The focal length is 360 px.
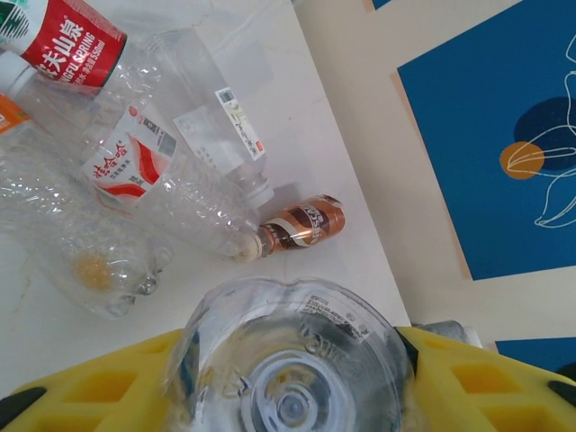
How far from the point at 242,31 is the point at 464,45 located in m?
0.363

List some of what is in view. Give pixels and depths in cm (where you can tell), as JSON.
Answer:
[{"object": "table", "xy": [45, 334], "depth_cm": 23.6}, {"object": "clear bottle", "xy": [292, 361]}]

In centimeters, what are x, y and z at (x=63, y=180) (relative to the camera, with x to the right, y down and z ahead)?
(-14.2, -2.2, 22.1)

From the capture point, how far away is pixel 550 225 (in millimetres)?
570

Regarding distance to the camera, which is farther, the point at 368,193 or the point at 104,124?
the point at 368,193

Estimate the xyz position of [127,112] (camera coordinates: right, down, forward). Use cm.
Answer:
(-12.0, -7.6, 26.1)

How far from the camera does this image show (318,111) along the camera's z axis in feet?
2.068

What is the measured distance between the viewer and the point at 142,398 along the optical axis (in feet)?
0.207

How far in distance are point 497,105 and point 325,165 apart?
11.63 inches

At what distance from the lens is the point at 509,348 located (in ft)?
2.120

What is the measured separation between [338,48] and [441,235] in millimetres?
412

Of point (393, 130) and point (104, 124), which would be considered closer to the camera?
point (104, 124)

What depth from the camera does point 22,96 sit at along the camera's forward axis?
0.744ft

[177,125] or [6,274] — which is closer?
[6,274]

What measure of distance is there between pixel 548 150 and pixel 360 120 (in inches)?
12.47

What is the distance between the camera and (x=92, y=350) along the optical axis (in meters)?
0.255

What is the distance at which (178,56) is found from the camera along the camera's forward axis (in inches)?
14.05

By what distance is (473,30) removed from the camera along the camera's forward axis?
56.5cm
